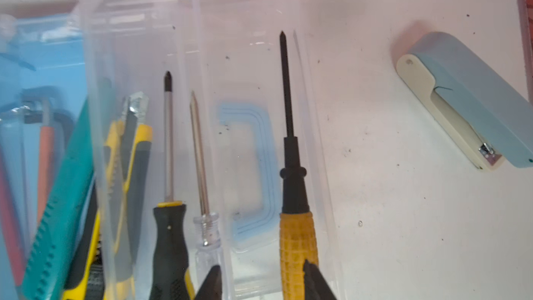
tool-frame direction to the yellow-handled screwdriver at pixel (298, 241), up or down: down
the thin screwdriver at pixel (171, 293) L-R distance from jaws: left 45 mm
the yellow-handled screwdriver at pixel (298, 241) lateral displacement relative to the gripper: right 22 mm
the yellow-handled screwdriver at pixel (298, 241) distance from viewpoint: 139 mm
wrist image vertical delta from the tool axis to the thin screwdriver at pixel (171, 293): down 43 mm
